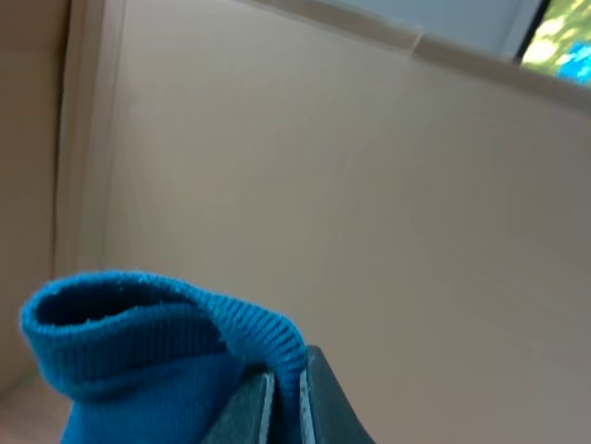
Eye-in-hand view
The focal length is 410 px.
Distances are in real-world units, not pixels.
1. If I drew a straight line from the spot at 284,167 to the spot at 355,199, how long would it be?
13.2 centimetres
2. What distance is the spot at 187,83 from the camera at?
70.0 centimetres
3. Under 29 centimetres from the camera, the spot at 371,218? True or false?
false
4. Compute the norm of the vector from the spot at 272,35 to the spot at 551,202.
48.6 centimetres
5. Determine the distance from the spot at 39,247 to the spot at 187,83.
40.0 centimetres
